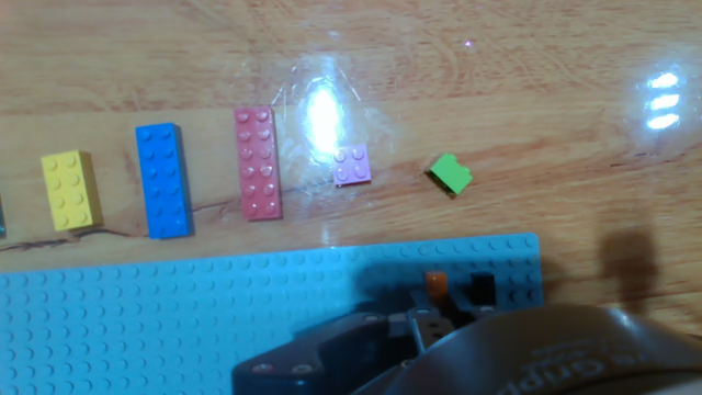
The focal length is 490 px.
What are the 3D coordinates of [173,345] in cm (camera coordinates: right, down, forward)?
(-8.0, 6.3, 21.7)

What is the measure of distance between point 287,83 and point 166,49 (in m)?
0.056

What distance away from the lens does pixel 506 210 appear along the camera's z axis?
22.5 centimetres

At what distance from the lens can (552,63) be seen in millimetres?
226

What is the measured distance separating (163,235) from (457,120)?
13.8cm

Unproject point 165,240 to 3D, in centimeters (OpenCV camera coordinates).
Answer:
(-8.6, 1.8, 22.1)

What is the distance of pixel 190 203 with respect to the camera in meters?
0.219

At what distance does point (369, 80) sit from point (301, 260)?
8.6 cm

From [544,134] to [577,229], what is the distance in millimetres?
46

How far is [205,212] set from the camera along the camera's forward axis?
22.1cm

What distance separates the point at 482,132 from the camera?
8.85 inches

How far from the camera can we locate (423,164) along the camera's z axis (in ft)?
0.735

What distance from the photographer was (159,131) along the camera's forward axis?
0.687 feet

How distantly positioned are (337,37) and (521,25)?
8.3 centimetres

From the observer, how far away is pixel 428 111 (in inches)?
8.82

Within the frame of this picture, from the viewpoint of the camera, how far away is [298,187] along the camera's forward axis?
0.729 feet

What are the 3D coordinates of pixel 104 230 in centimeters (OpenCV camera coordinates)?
(-11.2, 1.4, 22.0)

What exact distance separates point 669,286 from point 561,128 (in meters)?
0.088
